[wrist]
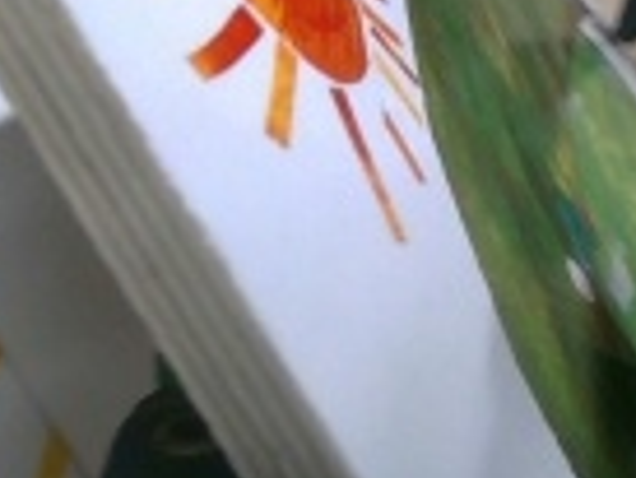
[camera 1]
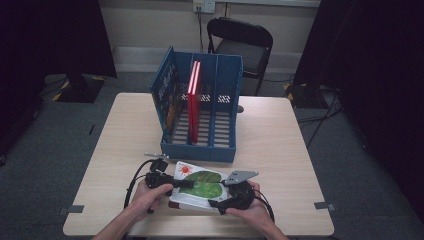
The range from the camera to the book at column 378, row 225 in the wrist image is 74 mm.
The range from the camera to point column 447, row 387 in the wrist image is 73 mm.
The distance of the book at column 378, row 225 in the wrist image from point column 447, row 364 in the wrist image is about 11 mm.
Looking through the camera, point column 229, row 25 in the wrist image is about 69 mm away.
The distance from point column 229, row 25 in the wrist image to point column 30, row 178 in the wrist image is 50 mm.
